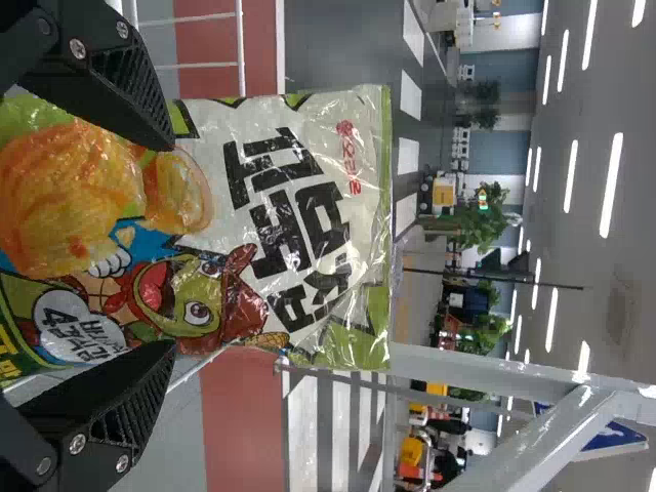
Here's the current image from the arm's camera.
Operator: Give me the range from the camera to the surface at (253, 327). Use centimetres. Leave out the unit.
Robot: 17.7
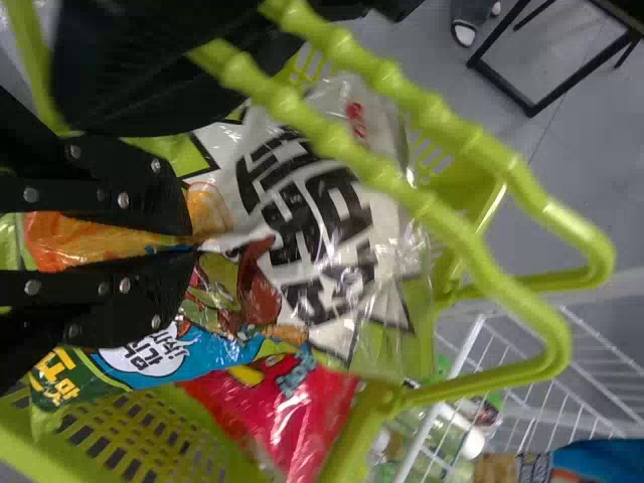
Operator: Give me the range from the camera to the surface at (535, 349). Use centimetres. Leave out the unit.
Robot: 139.7
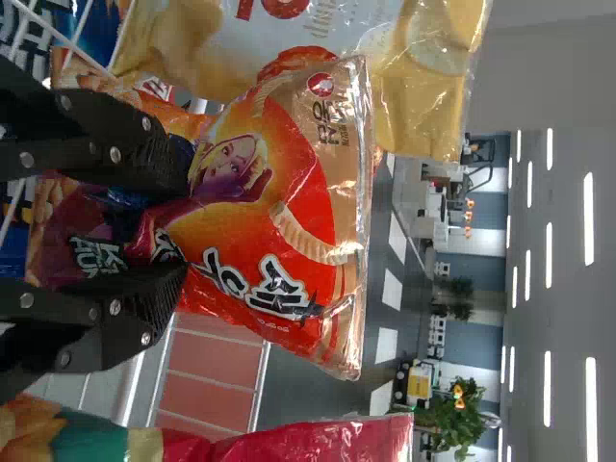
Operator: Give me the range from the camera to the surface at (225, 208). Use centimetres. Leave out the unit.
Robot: 14.2
